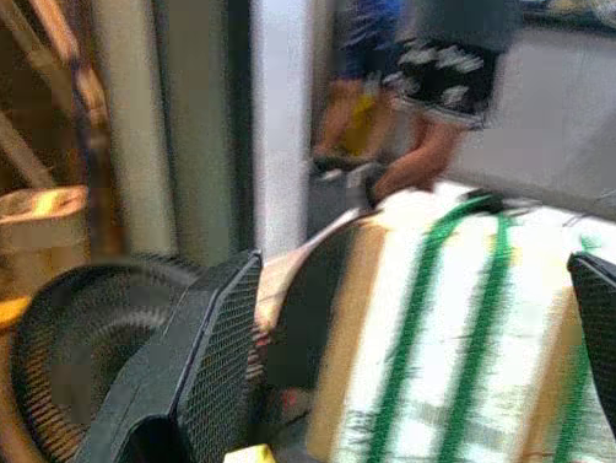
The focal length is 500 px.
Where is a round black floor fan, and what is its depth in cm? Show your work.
Location: (88, 321)
Edges: (24, 420), (136, 257)
Apparent size = sqrt((136 - 24)^2 + (420 - 257)^2) = 198 px
Physical size: about 22.0 cm
Depth = focal length * physical size / apparent size = 500 * 22.0 / 198 = 55.6 cm
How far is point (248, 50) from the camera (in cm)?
97.1
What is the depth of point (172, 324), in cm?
7.8
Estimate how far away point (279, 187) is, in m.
1.172
